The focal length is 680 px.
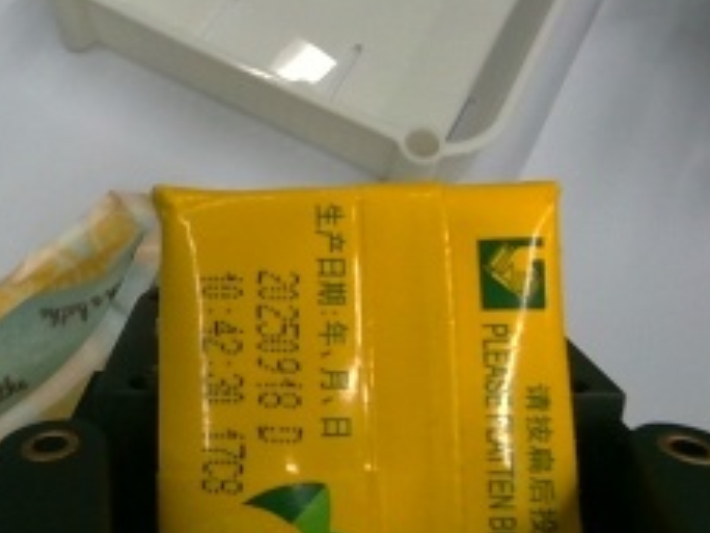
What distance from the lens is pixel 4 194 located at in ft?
0.858

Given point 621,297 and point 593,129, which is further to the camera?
point 593,129

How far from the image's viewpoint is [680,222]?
29.4 centimetres

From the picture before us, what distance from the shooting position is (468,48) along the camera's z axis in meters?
0.318

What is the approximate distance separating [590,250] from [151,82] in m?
0.197

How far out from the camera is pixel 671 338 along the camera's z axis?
27.3cm

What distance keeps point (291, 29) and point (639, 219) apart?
0.171 metres

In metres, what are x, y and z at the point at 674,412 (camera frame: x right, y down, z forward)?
(0.115, 0.054, 0.261)

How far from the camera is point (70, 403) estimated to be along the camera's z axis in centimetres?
16.9

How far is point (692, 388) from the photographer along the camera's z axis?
0.266 m

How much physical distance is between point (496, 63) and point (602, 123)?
0.052 metres

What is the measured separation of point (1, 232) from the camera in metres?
0.255

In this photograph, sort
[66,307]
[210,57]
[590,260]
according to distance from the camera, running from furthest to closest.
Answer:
[590,260] > [210,57] > [66,307]

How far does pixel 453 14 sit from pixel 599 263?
134 millimetres

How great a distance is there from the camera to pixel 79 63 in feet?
0.955

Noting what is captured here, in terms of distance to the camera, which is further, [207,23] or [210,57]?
[207,23]

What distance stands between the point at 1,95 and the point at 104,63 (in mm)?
47

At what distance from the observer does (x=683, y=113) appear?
0.317m

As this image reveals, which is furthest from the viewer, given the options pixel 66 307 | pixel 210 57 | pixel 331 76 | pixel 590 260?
pixel 331 76

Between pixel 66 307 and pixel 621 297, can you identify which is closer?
pixel 66 307

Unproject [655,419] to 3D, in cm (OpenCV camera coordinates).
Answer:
(10.8, 5.6, 25.9)

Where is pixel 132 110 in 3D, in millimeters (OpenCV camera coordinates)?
(-96, -67, 284)

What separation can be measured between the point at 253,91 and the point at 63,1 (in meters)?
0.087
